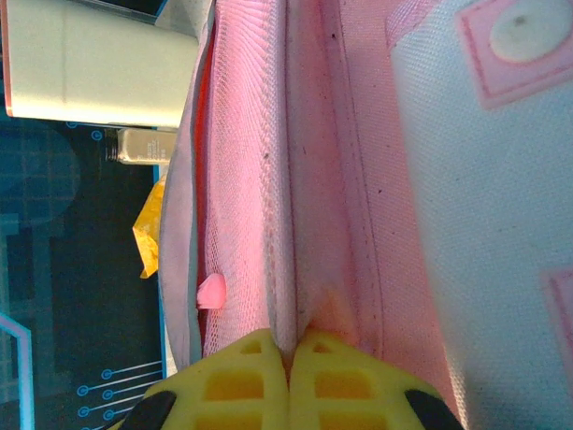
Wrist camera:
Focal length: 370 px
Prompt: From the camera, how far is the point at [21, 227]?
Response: Roughly 58.6cm from the viewpoint.

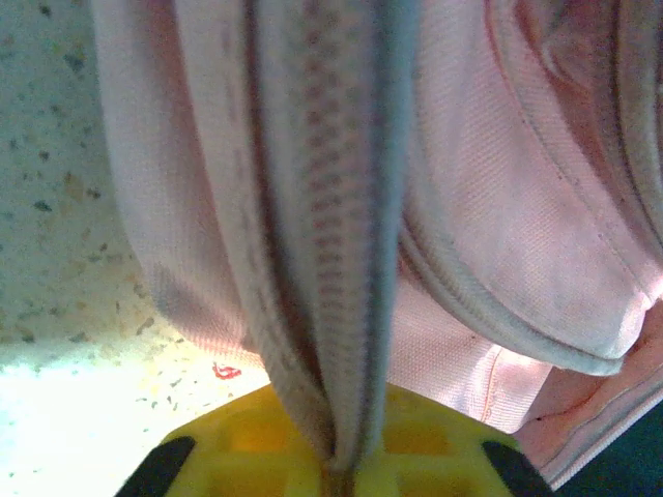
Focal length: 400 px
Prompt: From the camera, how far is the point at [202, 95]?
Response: Roughly 6.5cm from the viewpoint.

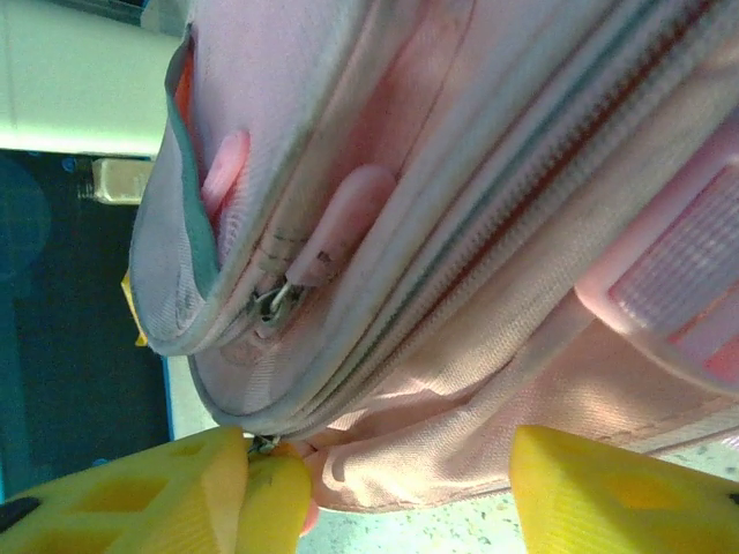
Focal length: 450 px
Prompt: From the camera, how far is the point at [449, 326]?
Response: Roughly 9.1cm from the viewpoint.

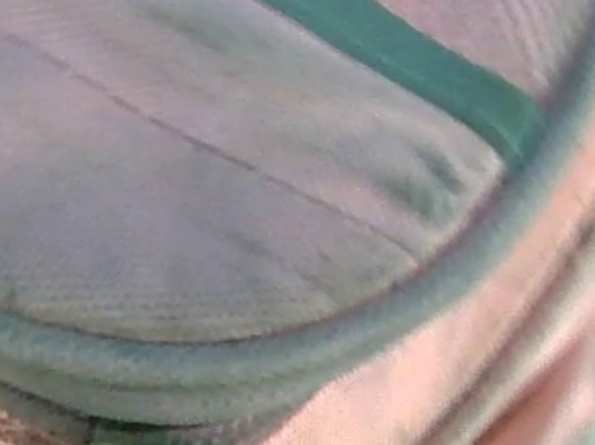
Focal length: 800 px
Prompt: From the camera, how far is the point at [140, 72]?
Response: Roughly 9.5cm from the viewpoint.

